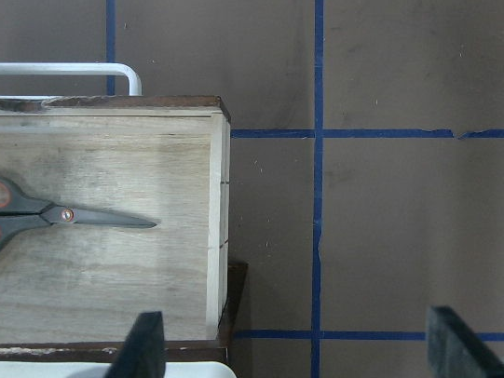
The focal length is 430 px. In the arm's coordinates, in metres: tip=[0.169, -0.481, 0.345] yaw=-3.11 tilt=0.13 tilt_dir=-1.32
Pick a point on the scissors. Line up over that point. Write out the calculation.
Scissors: pixel (4, 212)
Spot straight below the gripper: (281, 217)
Offset right in the image ≈ -0.253 m
Offset up in the image ≈ 0.023 m
Image right, in the arm's axes = (cos(yaw), sin(yaw)) = (cos(-3.11), sin(-3.11)) = (-1.000, -0.032)
Image up, in the arm's axes = (-sin(yaw), cos(yaw)) = (0.032, -1.000)
Move = offset right · image right + offset up · image up = -0.253 · (-1.000, -0.032) + 0.023 · (0.032, -1.000) = (0.254, -0.015) m
New position = tip + move = (0.169, -0.481) + (0.254, -0.015) = (0.423, -0.496) m
Distance to move = √(0.254² + (-0.015)²) = 0.254 m
Already lined up (within 0.02 m)? 0.254 ≥ 0.02, so no
